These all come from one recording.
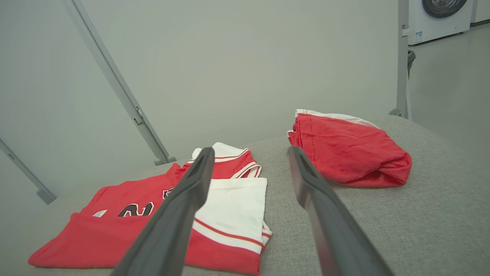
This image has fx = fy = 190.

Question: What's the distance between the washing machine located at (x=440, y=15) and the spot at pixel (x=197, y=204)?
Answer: It's about 2.812 m.

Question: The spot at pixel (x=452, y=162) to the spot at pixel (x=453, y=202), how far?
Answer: That's roughly 0.074 m.

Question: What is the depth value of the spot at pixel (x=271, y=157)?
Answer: Roughly 0.359 m from the viewpoint.

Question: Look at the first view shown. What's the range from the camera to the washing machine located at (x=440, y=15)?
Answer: 1.723 m from the camera.

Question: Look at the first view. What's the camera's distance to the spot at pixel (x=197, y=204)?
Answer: It's 0.083 m away.

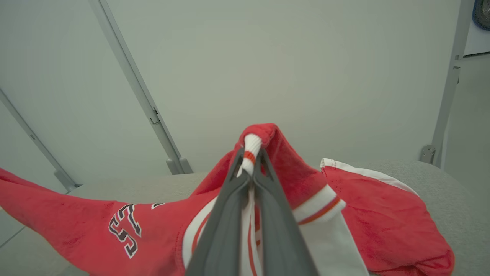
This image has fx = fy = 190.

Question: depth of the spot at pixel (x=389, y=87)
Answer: Close to 0.484 m.

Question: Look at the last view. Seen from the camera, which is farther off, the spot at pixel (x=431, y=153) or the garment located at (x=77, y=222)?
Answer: It would be the spot at pixel (x=431, y=153).

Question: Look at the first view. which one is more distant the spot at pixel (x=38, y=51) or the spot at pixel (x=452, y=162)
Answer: It's the spot at pixel (x=38, y=51).

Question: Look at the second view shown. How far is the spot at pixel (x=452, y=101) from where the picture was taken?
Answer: Around 0.455 m.

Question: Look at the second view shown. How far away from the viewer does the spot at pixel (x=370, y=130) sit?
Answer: Roughly 0.555 m.

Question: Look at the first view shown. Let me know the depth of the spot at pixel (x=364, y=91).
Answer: I'd say 0.591 m.

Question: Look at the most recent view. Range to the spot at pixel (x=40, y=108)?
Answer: About 0.884 m.

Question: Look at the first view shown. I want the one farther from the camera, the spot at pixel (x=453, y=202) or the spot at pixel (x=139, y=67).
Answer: My answer is the spot at pixel (x=139, y=67).

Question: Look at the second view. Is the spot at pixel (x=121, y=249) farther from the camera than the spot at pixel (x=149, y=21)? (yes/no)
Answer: No

